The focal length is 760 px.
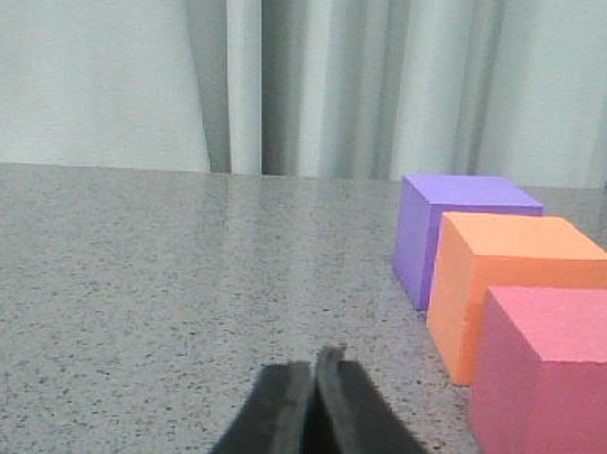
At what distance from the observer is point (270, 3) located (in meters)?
0.632

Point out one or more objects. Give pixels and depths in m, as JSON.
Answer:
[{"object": "pink-red cube", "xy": [596, 401], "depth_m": 0.238}]

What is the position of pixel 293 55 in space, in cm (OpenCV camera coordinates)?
(-0.9, -14.5, 64.6)

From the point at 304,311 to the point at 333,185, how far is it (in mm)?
256

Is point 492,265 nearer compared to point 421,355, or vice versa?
point 492,265

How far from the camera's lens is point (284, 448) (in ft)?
0.296

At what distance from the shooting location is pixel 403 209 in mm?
442

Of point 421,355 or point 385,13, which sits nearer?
point 421,355

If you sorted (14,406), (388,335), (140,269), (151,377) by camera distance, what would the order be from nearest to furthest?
(14,406) → (151,377) → (388,335) → (140,269)

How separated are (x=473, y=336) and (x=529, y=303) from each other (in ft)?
0.172

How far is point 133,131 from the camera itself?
63.9cm

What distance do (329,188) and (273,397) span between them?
1.710 feet

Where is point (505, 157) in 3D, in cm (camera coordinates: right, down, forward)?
(18.1, -6.2, 68.4)

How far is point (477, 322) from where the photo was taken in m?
0.320

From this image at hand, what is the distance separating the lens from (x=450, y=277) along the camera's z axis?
1.141 feet

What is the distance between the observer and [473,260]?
0.312 metres

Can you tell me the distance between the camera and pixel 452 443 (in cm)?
28.8

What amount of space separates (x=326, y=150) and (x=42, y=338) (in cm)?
35.8
